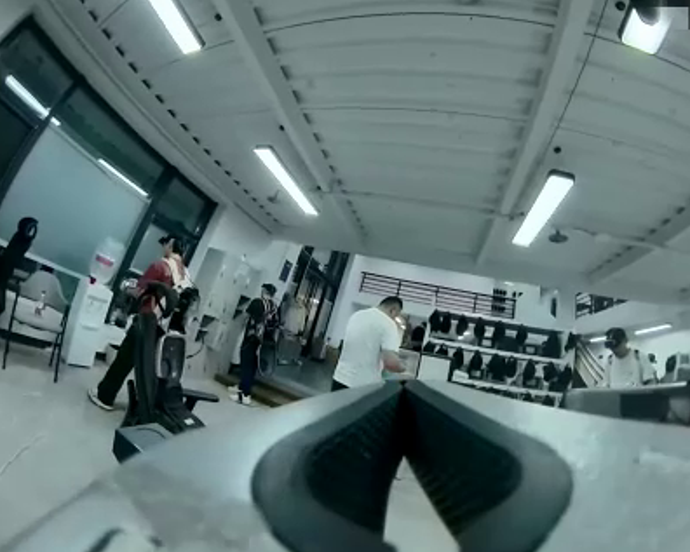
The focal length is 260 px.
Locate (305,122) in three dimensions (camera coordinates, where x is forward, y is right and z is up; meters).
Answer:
(2.138, -0.392, 1.357)

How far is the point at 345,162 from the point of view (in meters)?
2.583

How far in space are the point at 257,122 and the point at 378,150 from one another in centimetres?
126.9

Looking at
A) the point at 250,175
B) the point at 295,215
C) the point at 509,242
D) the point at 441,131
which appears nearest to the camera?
the point at 441,131

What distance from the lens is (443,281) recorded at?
500.0cm

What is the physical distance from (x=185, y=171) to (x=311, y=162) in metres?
2.122

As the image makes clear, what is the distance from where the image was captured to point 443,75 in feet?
4.277

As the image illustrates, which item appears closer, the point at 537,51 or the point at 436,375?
the point at 537,51

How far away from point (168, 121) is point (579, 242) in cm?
514.3

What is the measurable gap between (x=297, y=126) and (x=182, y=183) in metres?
2.374

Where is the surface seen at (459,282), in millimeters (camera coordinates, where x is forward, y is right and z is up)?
(4896, 2253, -172)

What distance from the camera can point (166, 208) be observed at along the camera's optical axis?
3328mm

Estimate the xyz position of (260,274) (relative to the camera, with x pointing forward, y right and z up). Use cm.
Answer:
(426.0, -136.5, 1.5)

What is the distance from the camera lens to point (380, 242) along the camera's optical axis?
421.4 centimetres

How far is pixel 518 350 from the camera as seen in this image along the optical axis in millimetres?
2781

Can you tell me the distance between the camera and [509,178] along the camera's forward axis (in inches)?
73.02

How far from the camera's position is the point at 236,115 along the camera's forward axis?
234.4 cm

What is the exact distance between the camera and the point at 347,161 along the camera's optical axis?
2.538 metres

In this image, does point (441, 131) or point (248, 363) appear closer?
point (441, 131)

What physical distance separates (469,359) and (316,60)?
3.489m

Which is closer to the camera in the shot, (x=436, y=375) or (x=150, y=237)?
(x=436, y=375)

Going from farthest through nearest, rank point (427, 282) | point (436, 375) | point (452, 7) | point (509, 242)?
point (427, 282) > point (509, 242) > point (436, 375) > point (452, 7)

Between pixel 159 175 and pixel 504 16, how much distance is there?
402.3 cm
